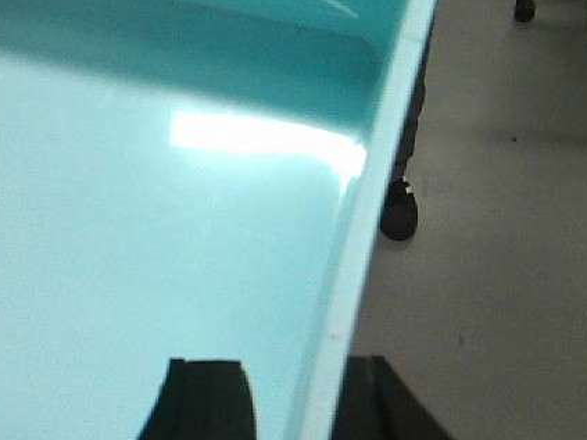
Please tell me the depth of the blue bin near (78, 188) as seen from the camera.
7.9 in
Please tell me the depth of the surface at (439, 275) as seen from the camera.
55.4 in
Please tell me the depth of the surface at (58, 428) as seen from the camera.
7.4 in
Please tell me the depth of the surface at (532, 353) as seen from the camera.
51.9 in
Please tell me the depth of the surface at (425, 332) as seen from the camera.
52.6 in
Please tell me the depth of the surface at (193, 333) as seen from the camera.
7.8 in
